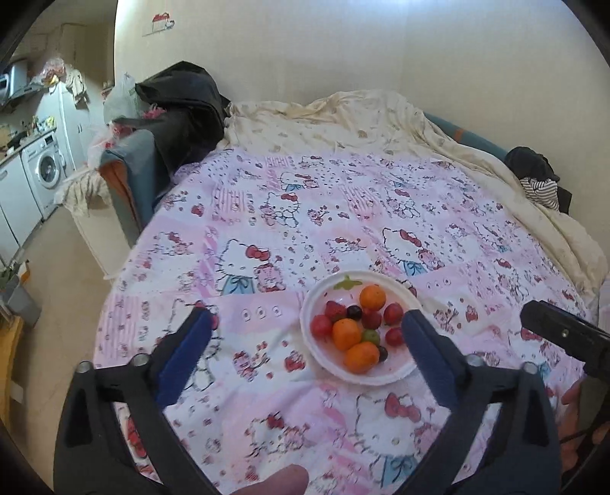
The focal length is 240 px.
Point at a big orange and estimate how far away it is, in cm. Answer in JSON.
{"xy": [346, 332], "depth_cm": 28.9}
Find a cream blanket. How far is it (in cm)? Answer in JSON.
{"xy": [378, 121], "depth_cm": 124.9}
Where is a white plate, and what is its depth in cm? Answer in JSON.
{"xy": [399, 363], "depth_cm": 28.2}
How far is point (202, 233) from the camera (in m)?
0.406
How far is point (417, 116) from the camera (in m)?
1.194
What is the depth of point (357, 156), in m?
0.886
